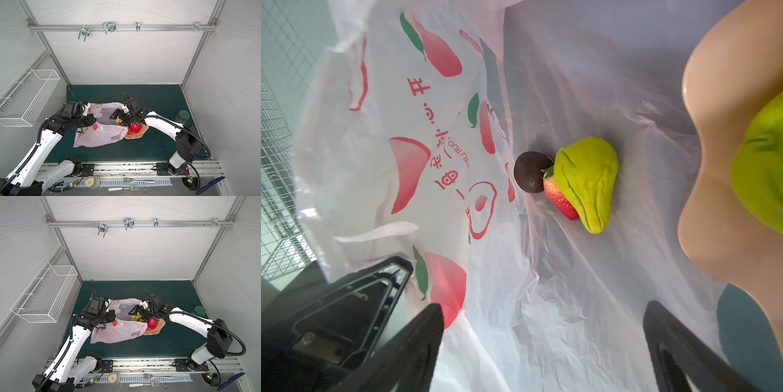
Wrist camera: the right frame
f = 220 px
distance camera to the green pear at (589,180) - 0.22 m.
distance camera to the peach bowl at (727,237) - 0.13 m.
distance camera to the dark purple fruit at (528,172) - 0.30 m.
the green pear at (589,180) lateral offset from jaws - 0.05 m right.
